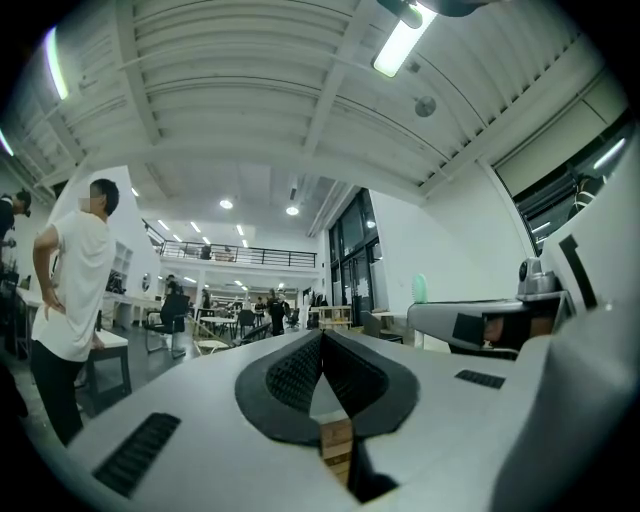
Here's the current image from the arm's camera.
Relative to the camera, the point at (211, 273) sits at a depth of 5.82 m.
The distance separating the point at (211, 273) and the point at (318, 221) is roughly 5.34 m.
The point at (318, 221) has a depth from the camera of 6.53 m.
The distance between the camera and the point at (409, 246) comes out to 2.39 m.
